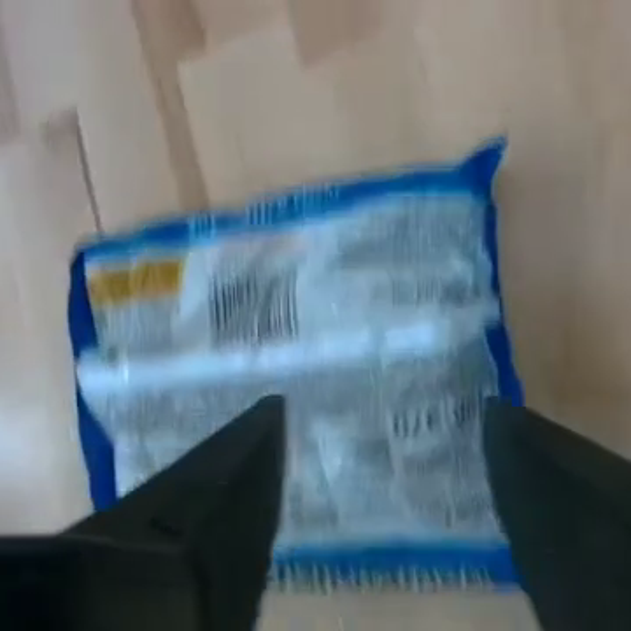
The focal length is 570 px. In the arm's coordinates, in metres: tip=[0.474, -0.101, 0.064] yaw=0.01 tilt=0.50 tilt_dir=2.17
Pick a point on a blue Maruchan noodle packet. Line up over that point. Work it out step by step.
Blue Maruchan noodle packet: pixel (312, 297)
Going straight down, the gripper lands at: (429, 398)
Error right in the picture ~ -0.035 m
Error up in the picture ~ 0.030 m
Picture right, in the arm's axes = (cos(yaw), sin(yaw)) = (cos(0.01), sin(0.01)) = (1.000, 0.010)
Picture up, in the arm's axes = (-sin(yaw), cos(yaw)) = (-0.010, 1.000)
Move = error right * picture right + error up * picture up = -0.035 * (1.000, 0.010) + 0.030 * (-0.010, 1.000) = (-0.035, 0.030) m
New position = tip + move = (0.474, -0.101) + (-0.035, 0.030) = (0.439, -0.071) m
Distance to move = sqrt((-0.035)**2 + 0.030**2) = 0.046 m
Lined up before moving (within 0.02 m)? 0.046 >= 0.02, so no
